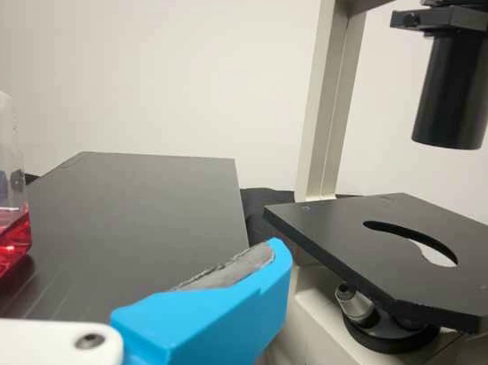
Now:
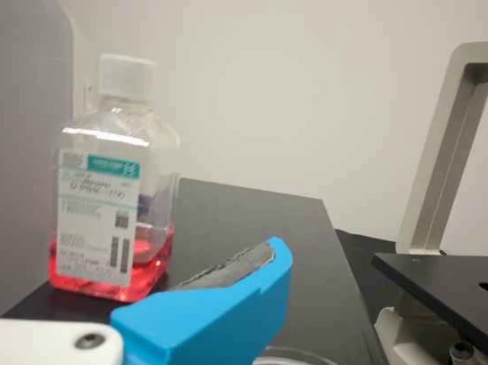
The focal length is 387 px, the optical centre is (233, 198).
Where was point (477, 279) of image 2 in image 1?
[363, 218]
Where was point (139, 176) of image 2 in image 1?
out of view
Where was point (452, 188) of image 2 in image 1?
[340, 130]
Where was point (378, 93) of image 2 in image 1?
[287, 43]
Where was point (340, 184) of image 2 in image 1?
[260, 142]
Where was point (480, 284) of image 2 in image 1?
[364, 223]
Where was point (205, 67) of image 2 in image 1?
[101, 27]
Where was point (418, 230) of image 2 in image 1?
[312, 176]
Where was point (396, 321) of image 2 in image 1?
[295, 271]
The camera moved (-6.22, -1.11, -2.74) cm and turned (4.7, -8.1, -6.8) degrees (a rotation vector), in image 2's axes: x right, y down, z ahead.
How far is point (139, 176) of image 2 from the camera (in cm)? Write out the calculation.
In image 1: out of view, so can't triangulate
Depth by eye ≈ 26.5 cm
